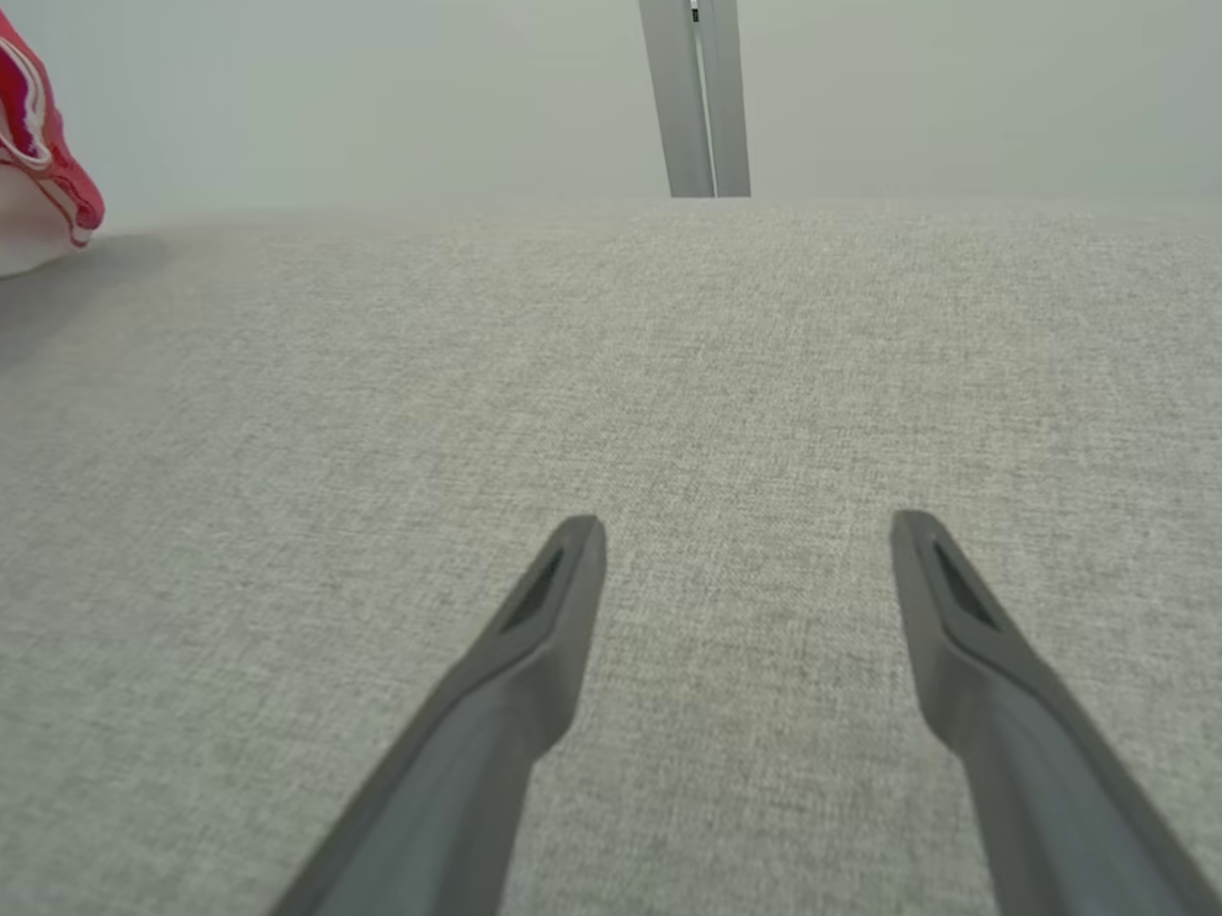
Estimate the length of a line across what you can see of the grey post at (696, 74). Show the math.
Actual span ≈ 7.4 cm
Edge pixels: (651, 79), (741, 71)
Span in pixels = √((741 - 651)² + (79 - 71)²) = 90 px
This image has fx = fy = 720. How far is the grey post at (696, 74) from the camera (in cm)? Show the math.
Depth = focal length · actual span / span in pixels = 720 · 7.4 / 90 = 59.2 cm
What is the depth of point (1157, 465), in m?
0.151
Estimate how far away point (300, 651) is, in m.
0.137
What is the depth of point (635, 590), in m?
0.139
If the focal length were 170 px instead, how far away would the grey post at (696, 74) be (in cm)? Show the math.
Depth = focal length · actual span / span in pixels = 170 · 7.4 / 90 = 14.0 cm
